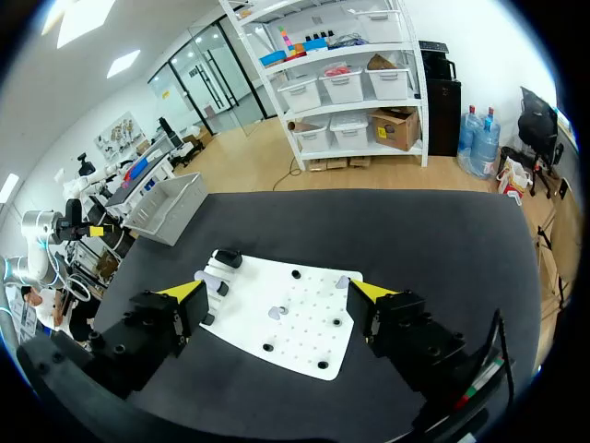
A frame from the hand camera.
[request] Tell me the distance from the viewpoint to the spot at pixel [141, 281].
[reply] 44.0 centimeters
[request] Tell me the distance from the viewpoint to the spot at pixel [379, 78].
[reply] 91.8 centimeters
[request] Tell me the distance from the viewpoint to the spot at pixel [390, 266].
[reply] 24.9 centimeters
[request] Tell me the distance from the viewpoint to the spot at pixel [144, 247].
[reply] 55.3 centimeters
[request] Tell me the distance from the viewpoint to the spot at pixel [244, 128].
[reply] 351.0 centimeters
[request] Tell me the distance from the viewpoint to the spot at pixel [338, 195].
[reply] 38.4 centimeters
